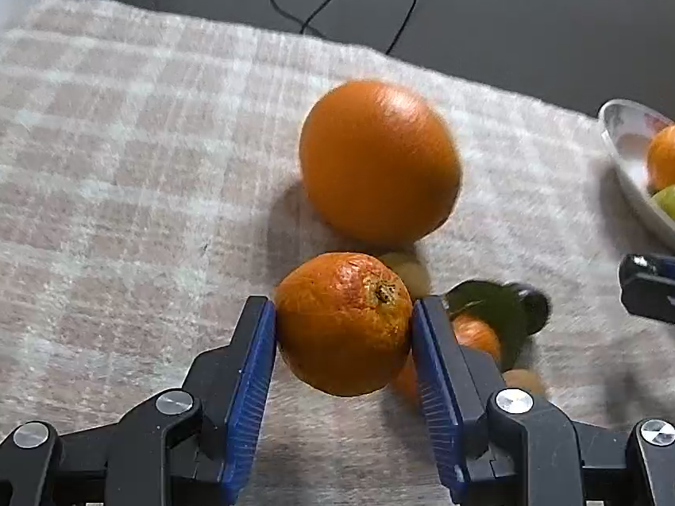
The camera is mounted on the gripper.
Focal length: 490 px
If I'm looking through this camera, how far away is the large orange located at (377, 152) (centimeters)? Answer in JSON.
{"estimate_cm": 18.2}
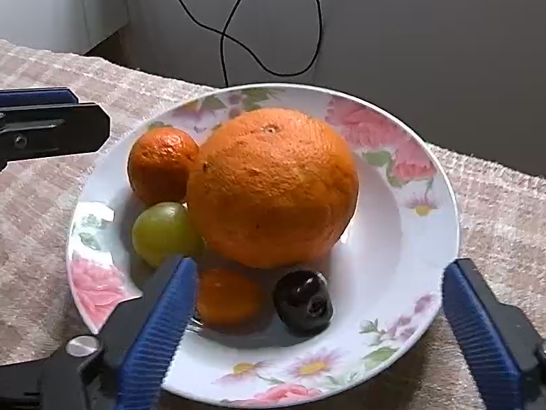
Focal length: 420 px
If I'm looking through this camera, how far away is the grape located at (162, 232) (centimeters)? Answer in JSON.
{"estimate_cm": 17.0}
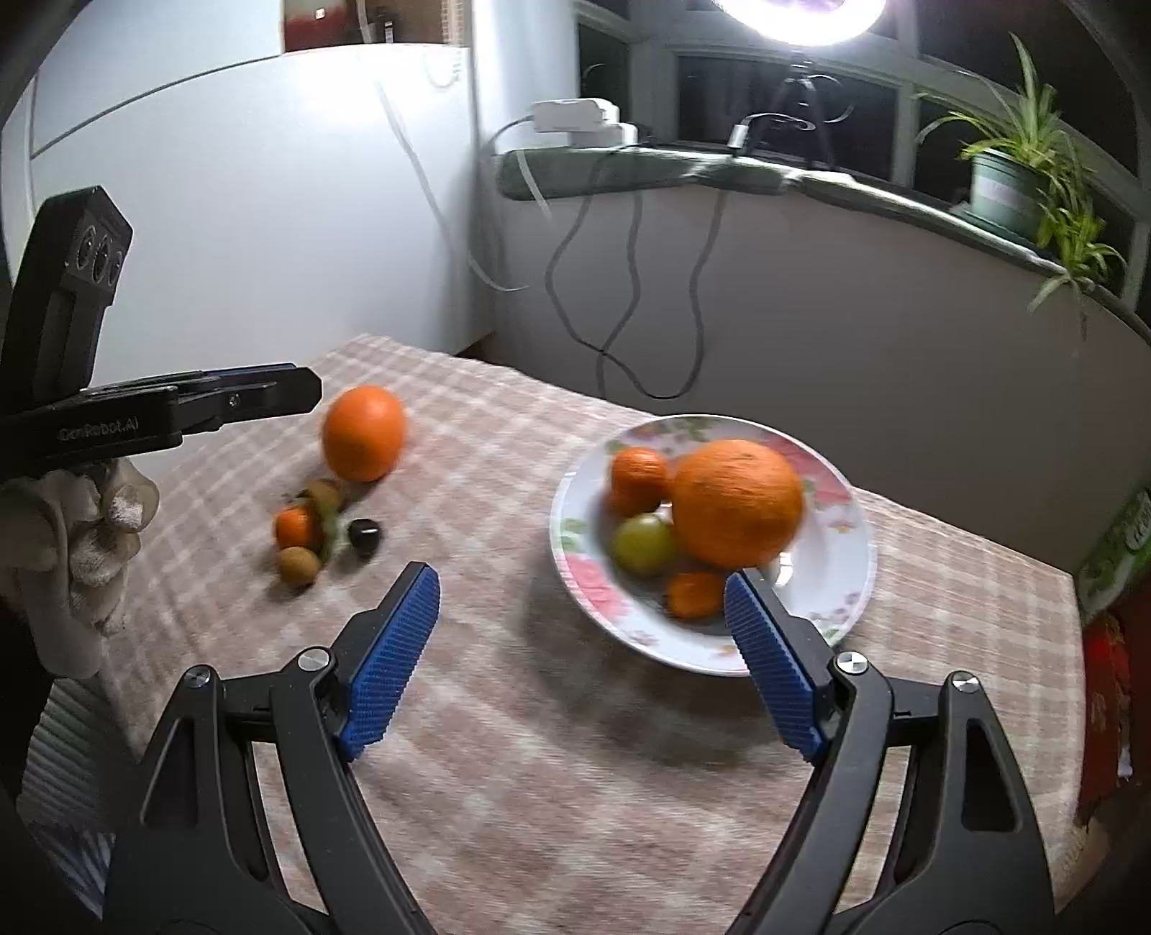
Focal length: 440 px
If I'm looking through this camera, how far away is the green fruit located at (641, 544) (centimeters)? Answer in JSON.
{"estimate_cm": 21.5}
